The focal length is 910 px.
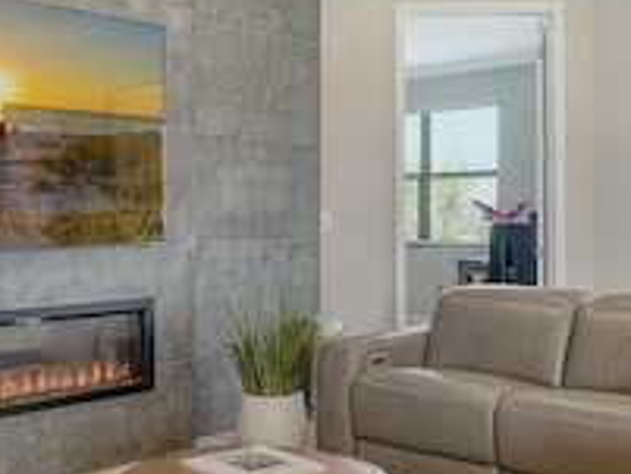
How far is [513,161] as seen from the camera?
29.6 ft

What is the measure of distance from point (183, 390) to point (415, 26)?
398cm

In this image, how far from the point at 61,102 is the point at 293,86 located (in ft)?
5.79

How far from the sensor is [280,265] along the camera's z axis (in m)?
5.21

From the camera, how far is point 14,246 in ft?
12.1

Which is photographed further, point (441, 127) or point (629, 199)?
point (441, 127)

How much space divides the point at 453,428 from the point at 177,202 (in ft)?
5.43

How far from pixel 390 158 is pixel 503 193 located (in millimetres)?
3644

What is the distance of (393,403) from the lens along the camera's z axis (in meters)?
3.99

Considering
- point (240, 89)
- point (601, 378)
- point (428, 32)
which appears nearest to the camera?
point (601, 378)

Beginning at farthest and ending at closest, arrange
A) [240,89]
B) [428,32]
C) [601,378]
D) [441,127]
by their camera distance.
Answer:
[441,127] > [428,32] > [240,89] > [601,378]

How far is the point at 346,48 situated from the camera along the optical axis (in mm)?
5593

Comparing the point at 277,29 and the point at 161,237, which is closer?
the point at 161,237

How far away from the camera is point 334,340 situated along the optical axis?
425 centimetres

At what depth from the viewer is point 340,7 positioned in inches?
220

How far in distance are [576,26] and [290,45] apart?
5.80 feet

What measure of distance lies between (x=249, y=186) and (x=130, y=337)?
47.0 inches

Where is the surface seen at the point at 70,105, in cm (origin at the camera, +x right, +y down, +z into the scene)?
(-108, -58, 388)

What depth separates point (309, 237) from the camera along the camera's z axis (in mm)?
5412

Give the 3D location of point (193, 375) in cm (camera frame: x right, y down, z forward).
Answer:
(-62, 69, 452)

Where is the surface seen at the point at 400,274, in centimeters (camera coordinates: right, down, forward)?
(49, 23, 568)

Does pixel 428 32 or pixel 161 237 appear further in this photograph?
pixel 428 32

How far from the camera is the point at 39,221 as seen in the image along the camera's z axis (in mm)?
3771
